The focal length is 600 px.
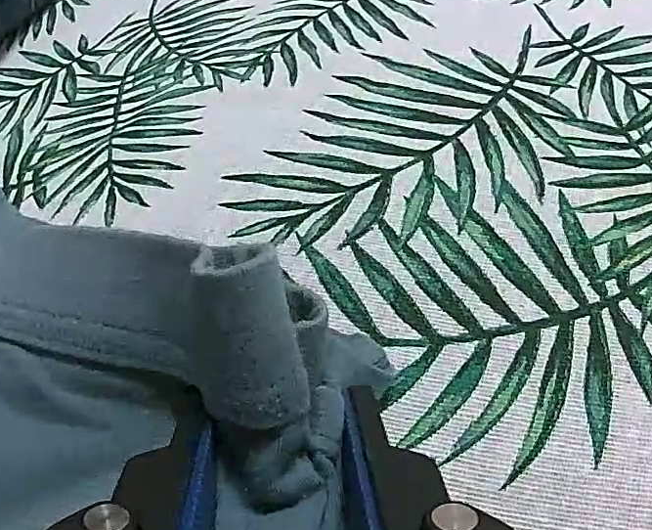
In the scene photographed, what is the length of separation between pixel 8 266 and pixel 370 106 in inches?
5.04

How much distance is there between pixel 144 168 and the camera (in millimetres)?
200

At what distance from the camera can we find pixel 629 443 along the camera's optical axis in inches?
4.59

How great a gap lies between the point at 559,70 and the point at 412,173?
0.08m

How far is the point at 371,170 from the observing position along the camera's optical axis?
184mm

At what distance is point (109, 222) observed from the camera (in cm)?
18.5

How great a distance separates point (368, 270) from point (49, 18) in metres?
0.26

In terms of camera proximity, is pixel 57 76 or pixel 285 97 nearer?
pixel 285 97

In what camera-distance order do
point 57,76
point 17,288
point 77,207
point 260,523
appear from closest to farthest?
point 260,523 → point 17,288 → point 77,207 → point 57,76

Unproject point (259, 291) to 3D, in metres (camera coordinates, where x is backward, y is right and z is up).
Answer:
(-0.100, -0.011, -0.004)

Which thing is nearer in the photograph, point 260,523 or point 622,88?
point 260,523

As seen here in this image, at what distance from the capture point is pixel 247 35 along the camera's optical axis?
25.3 cm

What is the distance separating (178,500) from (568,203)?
130 mm

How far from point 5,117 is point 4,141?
2.0cm

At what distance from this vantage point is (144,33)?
270 millimetres

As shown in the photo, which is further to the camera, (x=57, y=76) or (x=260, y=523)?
(x=57, y=76)

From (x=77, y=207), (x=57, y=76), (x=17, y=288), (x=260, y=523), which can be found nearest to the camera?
(x=260, y=523)

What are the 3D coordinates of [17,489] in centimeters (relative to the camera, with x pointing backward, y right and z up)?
(-11.5, -6.6, -4.9)

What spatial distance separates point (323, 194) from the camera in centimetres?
18.0

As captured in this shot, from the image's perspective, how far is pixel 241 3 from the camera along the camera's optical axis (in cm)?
27.8

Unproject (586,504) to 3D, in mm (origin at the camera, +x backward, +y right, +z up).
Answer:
(-110, 53, -48)

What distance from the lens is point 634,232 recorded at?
0.504ft
